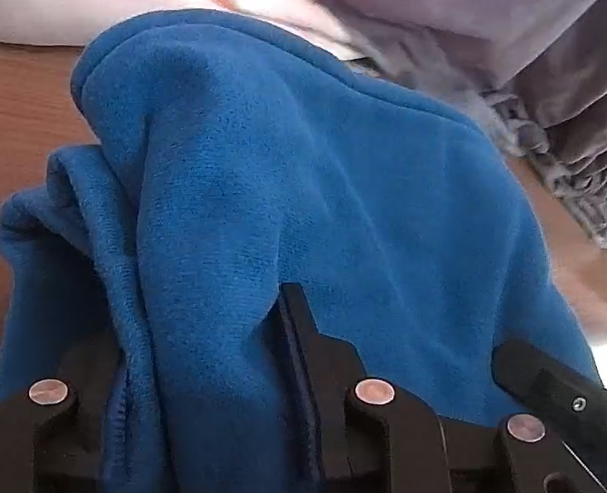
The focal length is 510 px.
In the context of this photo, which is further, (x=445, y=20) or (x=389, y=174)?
(x=445, y=20)

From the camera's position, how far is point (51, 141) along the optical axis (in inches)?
8.09

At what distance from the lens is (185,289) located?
8.8 cm

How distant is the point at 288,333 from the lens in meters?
0.095

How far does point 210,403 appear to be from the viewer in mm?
85

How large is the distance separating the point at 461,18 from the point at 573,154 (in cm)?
41.1

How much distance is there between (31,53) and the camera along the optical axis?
219 mm

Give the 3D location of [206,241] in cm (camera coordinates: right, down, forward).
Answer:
(-1.8, -0.1, 9.2)

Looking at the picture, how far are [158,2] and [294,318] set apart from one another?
0.758 ft

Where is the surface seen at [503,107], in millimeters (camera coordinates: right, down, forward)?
(282, -179, 651)

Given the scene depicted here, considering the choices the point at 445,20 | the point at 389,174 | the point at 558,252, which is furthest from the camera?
the point at 558,252

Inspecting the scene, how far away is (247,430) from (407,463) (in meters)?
0.028

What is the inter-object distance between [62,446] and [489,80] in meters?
0.607

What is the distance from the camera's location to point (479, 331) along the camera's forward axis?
0.177 m

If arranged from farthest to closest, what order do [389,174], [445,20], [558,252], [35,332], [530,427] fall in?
[558,252]
[445,20]
[389,174]
[35,332]
[530,427]

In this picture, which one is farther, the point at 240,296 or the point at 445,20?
the point at 445,20

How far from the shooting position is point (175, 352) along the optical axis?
3.40 inches

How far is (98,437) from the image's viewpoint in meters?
0.070

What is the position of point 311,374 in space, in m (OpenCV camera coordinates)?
(0.002, 0.023, 0.089)

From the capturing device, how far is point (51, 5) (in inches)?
8.04

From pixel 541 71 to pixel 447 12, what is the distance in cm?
28.3

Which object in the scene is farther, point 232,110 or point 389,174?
point 389,174

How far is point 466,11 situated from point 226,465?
0.419 m
